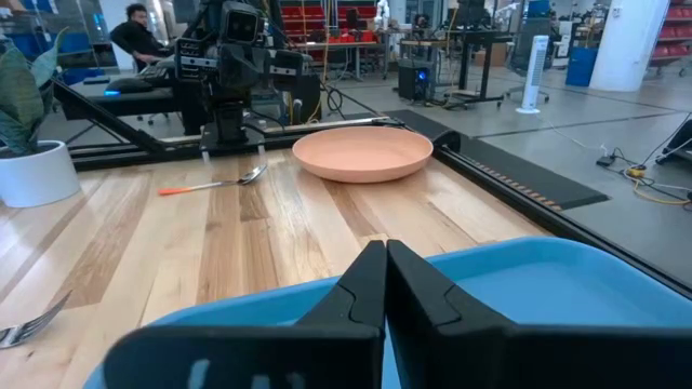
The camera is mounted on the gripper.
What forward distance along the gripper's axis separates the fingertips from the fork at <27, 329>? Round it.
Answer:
5 inches
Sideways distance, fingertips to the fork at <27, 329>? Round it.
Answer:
left by 11 inches
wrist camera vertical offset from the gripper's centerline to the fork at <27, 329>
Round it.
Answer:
down by 6 inches
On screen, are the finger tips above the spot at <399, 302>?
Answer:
yes
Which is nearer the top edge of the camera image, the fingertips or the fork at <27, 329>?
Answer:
the fingertips
